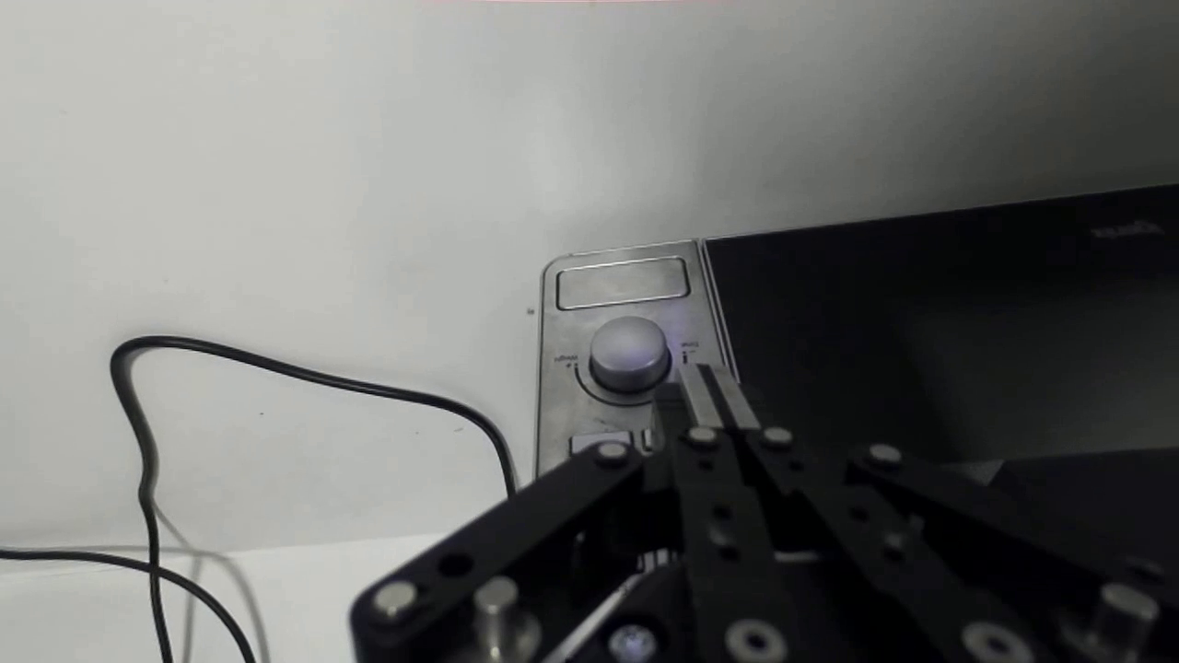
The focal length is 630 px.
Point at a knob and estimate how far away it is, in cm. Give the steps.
Position in the image: (630, 352)
Edge pixels: (589, 355), (671, 355)
Size in the image = 671 − 589 = 82 px
Physical size ≈ 3.2 cm
Depth = focal length × physical size ÷ size in the image = 630 × 3.2 ÷ 82 = 24.6 cm
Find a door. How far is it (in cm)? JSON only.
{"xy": [920, 340], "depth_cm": 24.6}
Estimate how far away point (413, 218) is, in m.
0.31
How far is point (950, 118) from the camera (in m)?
0.28
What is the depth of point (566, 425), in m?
0.24
